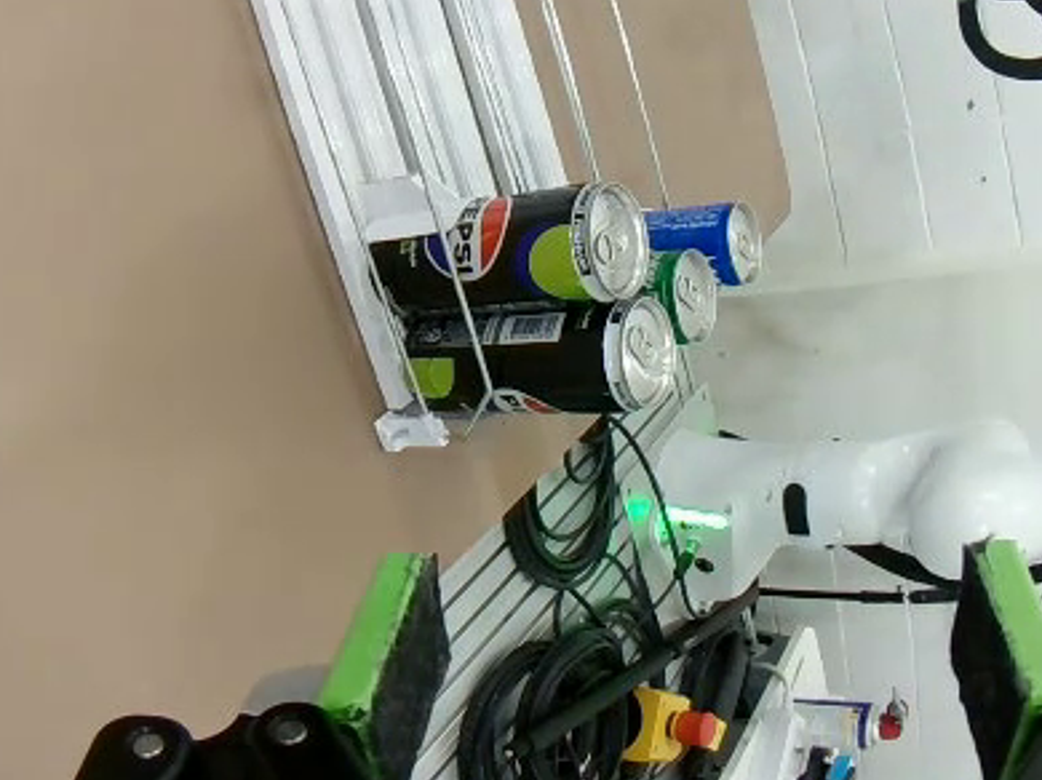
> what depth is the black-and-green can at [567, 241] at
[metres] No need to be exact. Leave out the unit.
0.42
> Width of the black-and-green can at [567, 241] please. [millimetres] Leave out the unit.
49
